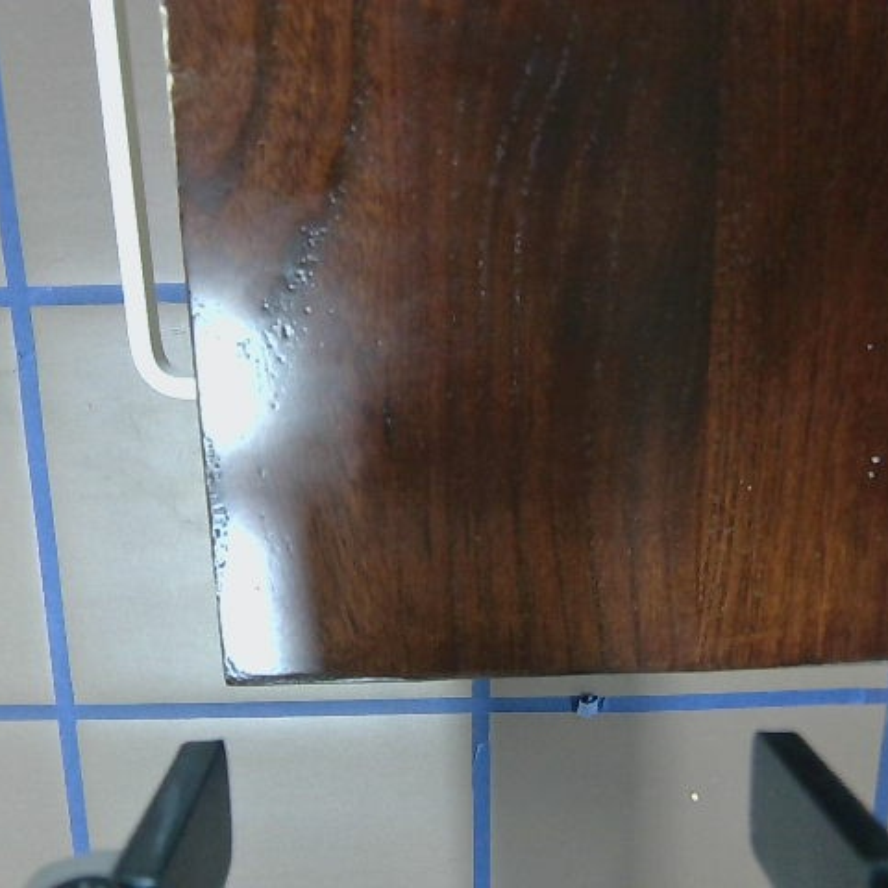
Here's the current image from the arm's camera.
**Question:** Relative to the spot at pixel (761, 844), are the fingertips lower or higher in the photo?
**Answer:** higher

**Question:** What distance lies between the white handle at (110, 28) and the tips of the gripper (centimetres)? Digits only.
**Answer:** 24.4

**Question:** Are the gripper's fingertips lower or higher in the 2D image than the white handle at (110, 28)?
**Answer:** lower

